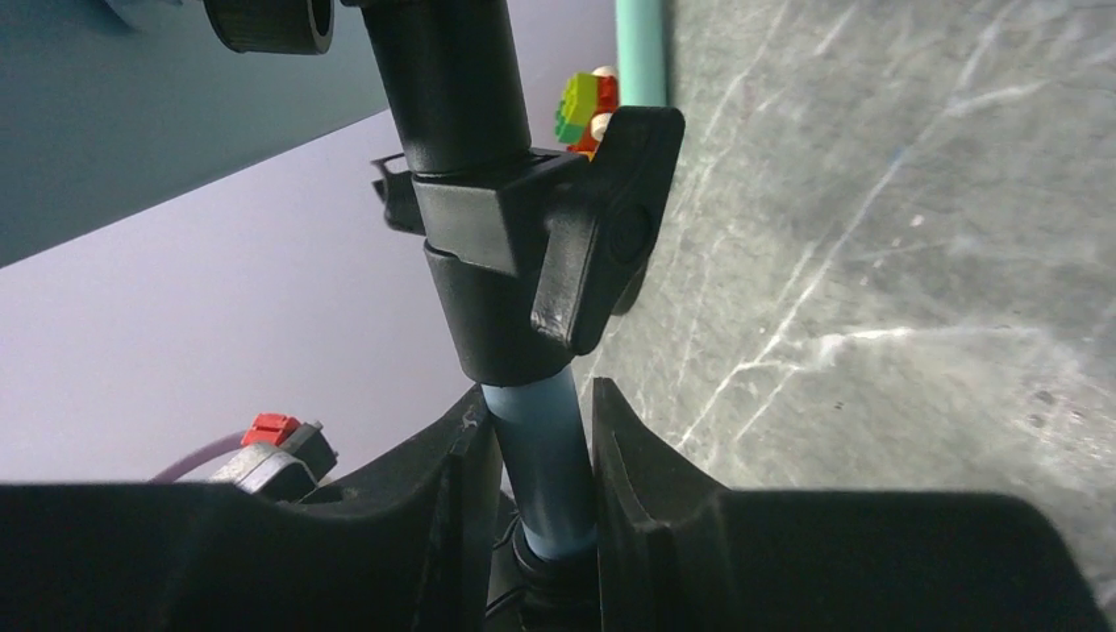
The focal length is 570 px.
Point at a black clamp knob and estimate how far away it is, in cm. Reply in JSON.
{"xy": [606, 213], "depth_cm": 8.1}
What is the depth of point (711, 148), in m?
0.341
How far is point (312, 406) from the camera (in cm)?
70.1
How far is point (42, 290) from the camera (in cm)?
57.5
